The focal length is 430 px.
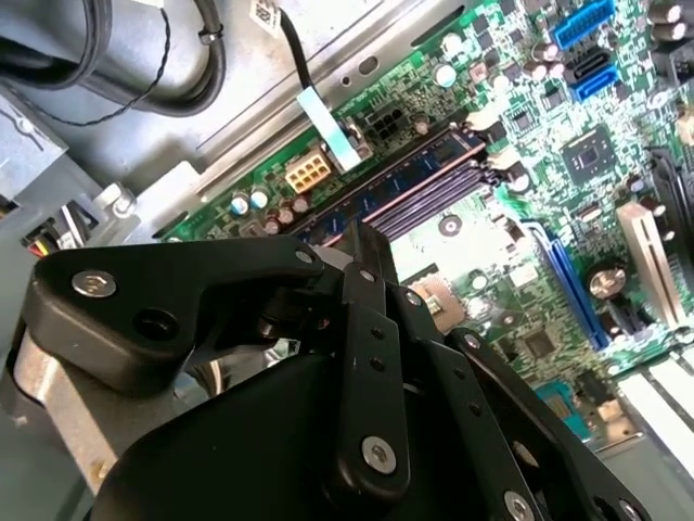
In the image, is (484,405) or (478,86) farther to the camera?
(478,86)

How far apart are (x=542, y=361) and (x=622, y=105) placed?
0.157 meters

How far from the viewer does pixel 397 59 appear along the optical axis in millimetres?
187

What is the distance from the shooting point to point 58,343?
64 millimetres

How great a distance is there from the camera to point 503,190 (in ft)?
0.692

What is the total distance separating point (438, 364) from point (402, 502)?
32mm

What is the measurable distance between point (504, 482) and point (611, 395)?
0.243m

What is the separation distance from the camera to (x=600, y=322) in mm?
252

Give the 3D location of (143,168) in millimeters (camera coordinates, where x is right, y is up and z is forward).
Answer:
(-100, 45, 211)

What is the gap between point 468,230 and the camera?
22.1 cm

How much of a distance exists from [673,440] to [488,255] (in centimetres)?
15.0

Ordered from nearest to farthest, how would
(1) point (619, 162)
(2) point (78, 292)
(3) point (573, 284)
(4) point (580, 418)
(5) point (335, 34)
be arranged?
(2) point (78, 292), (5) point (335, 34), (1) point (619, 162), (3) point (573, 284), (4) point (580, 418)

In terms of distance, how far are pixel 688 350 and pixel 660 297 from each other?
0.233 ft

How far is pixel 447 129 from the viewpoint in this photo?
0.188 meters

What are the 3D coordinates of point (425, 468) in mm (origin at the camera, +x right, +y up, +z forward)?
(13, -35, 72)

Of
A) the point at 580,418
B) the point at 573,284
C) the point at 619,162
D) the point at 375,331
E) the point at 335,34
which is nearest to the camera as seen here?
the point at 375,331

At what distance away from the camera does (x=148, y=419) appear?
6.5cm

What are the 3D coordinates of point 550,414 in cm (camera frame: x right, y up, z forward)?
(4.8, -3.6, 10.0)

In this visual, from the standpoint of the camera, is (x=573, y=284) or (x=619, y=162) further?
(x=573, y=284)

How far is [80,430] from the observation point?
0.062 meters

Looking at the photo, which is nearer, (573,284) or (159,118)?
(159,118)

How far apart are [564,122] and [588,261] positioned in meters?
0.083

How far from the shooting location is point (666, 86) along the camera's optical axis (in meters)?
0.187
